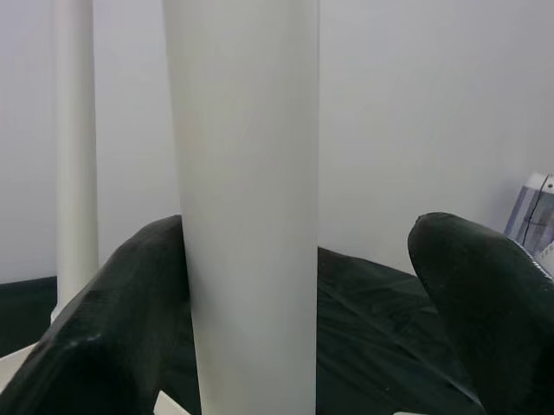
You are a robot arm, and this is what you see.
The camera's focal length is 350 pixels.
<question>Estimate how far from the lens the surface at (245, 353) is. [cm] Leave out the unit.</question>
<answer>8</answer>
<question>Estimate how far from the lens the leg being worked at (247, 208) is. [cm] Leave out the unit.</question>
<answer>7</answer>
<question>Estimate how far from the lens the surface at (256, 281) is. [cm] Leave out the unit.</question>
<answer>8</answer>
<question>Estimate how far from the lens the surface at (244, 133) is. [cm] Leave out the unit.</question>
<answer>7</answer>
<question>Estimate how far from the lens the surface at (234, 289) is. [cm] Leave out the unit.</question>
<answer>8</answer>
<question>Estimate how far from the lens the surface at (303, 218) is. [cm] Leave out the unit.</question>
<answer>8</answer>
